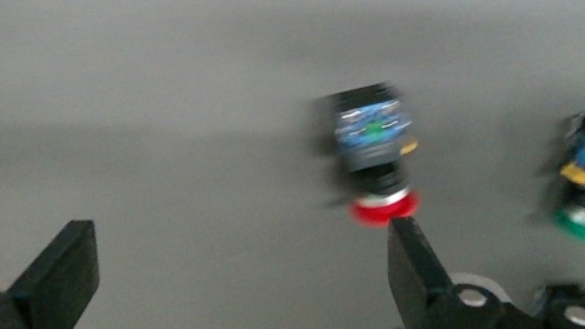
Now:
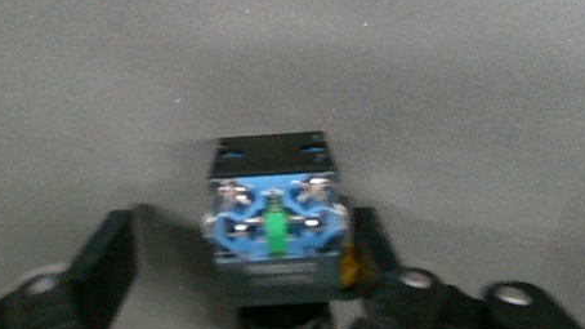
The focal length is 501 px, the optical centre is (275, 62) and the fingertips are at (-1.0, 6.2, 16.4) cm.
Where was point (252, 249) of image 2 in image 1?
[361, 142]
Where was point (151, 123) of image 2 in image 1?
[294, 92]
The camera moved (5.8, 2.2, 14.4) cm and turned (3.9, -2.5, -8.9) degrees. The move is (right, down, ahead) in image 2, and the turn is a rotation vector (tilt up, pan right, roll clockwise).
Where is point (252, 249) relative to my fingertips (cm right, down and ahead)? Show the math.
In image 1: (361, 142)
Lens distortion: small
Without the rotation = (361, 142) rotated by (-3.9, 2.5, 8.9) degrees = (369, 192)
Disparity in x = 369 − 252 = 117 px
Pixels from centre = 369 − 275 = 94 px
Depth = (focal length × move right − pixels from centre × move ahead) / disparity = (501 × 5.8 − 94 × 14.4) / 117 = (2905.8 − 1353.6) / 117 = 1552.2 / 117 = 13.3 cm
Right of the camera = (x − centre x) × depth / focal length = (252 − 275) × 13.3 / 501 = -0.6 cm
Down from the camera = (y − centre y) × depth / focal length = (249 − 62) × 13.3 / 501 = 5.0 cm
From the fingertips = (right, down, depth) − fingertips = (-0.6, 5.0, 13.3) − (-1.0, 6.2, 16.4) = (0.4, -1.2, -3.1) cm
Between the fingers? maybe
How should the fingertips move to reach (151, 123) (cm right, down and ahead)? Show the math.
In image 1: (294, 92)
Lens distortion: small
Without the rotation = (294, 92) rotated by (-3.9, 2.5, 8.9) degrees = (308, 131)
Disparity in x = 308 − 151 = 157 px
Pixels from centre = 308 − 275 = 33 px
Depth = (focal length × move right − pixels from centre × move ahead) / disparity = (501 × 5.8 − 33 × 14.4) / 157 = (2905.8 − 475.2) / 157 = 2430.6 / 157 = 15.5 cm
Right of the camera = (x − centre x) × depth / focal length = (151 − 275) × 15.5 / 501 = -3.8 cm
Down from the camera = (y − centre y) × depth / focal length = (123 − 62) × 15.5 / 501 = 1.9 cm
From the fingertips = (right, down, depth) − fingertips = (-3.8, 1.9, 15.5) − (-1.0, 6.2, 16.4) = (-2.8, -4.3, -0.9) cm
Between the fingers? no
